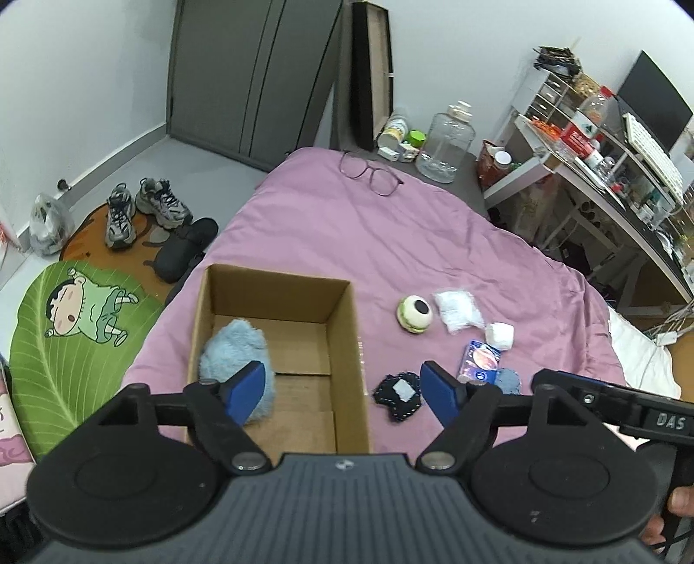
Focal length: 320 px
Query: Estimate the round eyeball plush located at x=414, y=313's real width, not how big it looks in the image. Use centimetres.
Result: I'd say 5.4 centimetres.
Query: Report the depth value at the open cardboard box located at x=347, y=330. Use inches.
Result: 13.3 inches from the camera.
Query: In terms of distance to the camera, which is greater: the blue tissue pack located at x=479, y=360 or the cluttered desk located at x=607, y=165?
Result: It's the cluttered desk.
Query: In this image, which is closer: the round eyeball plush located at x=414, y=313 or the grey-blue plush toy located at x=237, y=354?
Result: That's the grey-blue plush toy.
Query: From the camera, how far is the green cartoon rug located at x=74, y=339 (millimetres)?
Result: It's about 677 millimetres away.
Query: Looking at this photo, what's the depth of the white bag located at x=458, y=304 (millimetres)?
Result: That's 496 millimetres.
